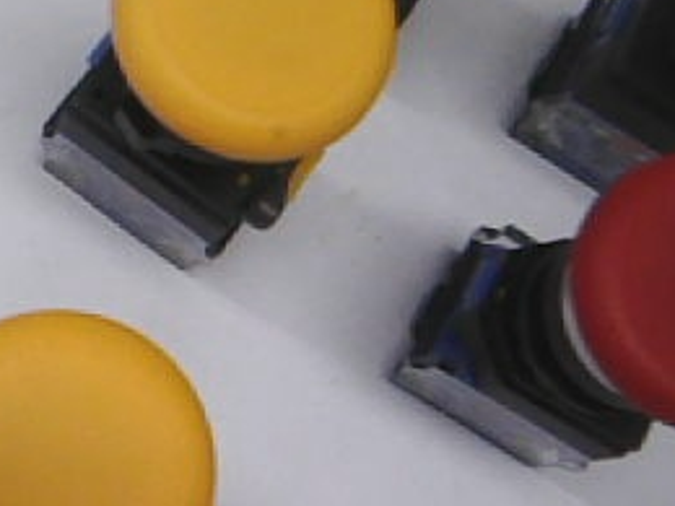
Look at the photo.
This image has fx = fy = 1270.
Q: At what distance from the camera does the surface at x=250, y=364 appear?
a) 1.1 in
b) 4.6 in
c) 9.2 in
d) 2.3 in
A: c
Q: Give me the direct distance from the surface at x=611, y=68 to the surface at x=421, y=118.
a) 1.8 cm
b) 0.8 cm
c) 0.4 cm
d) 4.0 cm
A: d
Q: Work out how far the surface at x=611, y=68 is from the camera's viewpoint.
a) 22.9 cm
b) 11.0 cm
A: a
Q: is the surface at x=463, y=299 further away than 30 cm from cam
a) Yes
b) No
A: b
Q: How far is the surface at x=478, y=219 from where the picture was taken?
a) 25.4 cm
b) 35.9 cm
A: a
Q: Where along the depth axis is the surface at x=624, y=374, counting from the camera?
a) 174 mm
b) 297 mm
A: a
